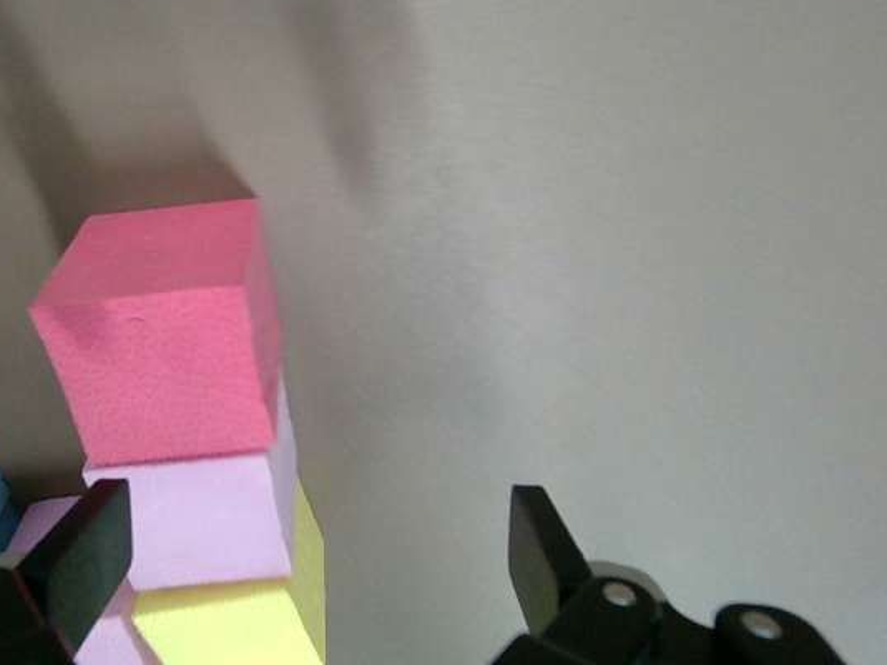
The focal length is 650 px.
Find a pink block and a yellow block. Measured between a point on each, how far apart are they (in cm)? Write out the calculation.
Pink block: at (155, 316), depth: about 17.5 cm
Yellow block: at (245, 622), depth: about 23.8 cm
Gap in the image plane: about 11.9 cm
Depth gap = 23.8 - 17.5 = 6.3 cm
Straight-line distance = sqrt(gap in the image plane^2 + depth gap^2) = sqrt(11.9^2 + 6.3^2) = 13.5 cm
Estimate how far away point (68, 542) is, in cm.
12.0
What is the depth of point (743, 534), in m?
0.333
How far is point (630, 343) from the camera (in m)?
0.266
